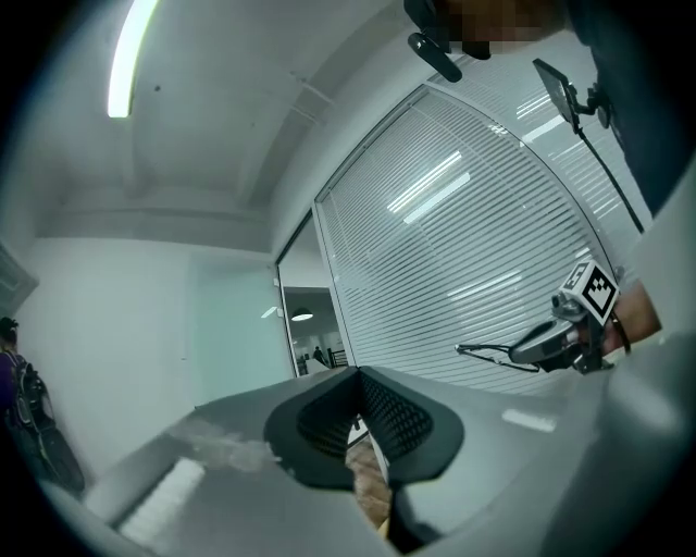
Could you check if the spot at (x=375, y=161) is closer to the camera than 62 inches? yes
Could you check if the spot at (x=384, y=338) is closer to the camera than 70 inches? yes
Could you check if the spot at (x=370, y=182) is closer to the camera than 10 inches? no
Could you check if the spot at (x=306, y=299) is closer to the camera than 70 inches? no
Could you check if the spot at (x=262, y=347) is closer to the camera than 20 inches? no
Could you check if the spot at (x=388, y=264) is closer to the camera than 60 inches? yes
